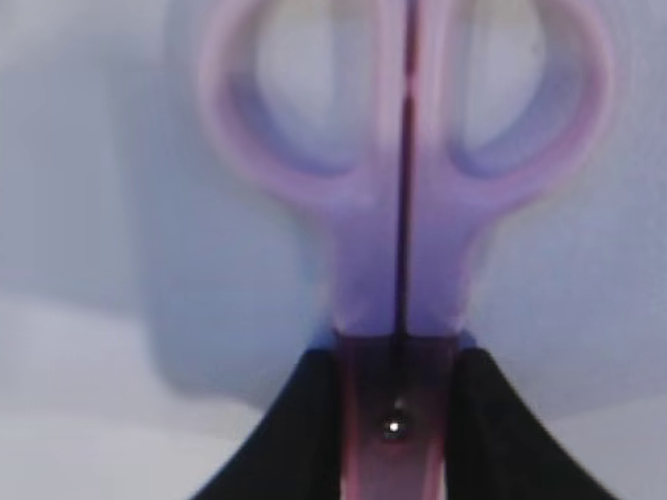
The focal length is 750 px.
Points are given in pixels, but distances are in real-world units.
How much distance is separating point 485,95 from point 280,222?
34 mm

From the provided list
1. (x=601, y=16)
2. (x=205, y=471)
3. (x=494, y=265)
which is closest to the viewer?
(x=601, y=16)

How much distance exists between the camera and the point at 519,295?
113mm

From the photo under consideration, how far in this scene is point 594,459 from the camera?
0.422ft

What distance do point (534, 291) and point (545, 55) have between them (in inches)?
1.45

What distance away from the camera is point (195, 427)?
0.412ft

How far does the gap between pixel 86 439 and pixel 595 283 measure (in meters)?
0.085

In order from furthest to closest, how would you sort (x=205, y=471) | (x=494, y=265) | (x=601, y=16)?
1. (x=205, y=471)
2. (x=494, y=265)
3. (x=601, y=16)

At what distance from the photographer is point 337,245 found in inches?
4.09

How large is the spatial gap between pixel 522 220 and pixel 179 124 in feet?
0.162

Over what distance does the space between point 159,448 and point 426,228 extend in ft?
0.196

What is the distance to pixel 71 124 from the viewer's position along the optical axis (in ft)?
0.333

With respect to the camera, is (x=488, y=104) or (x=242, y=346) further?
(x=242, y=346)

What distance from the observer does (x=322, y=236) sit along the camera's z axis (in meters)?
0.107

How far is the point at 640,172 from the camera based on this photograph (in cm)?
10.2

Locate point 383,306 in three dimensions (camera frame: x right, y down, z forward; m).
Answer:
(0.007, 0.008, 0.108)

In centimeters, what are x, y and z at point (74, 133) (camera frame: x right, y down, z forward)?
(-3.4, -1.5, 10.2)

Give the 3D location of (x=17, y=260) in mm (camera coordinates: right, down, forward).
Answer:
(-45, 1, 112)

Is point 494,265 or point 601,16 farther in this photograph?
point 494,265

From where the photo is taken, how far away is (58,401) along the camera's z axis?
12.4 cm

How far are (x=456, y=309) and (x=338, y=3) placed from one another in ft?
0.152

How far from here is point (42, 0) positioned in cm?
9.4
